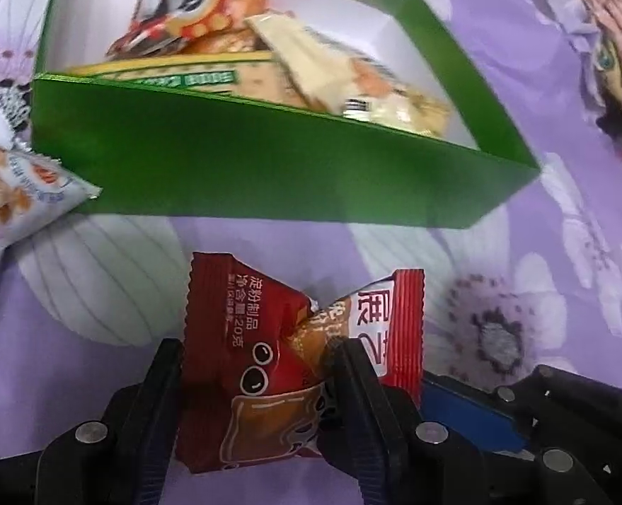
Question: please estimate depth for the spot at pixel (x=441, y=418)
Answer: The spot at pixel (x=441, y=418) sits about 131mm away.

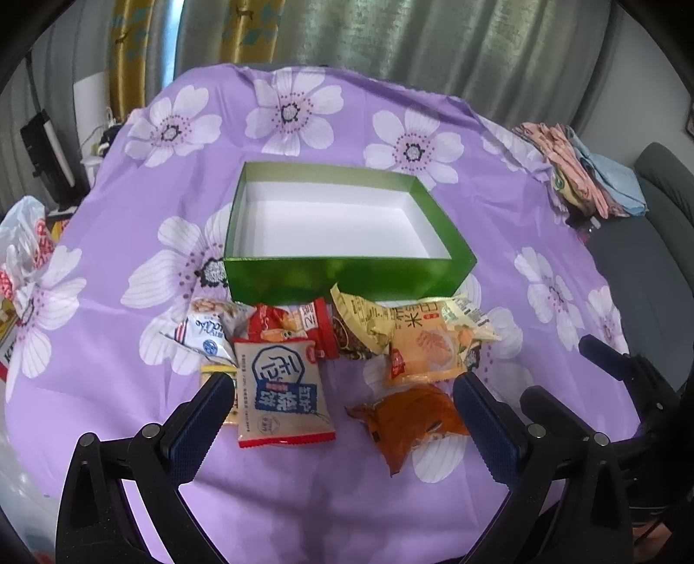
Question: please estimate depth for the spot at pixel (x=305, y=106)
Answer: The spot at pixel (x=305, y=106) sits about 472mm away.

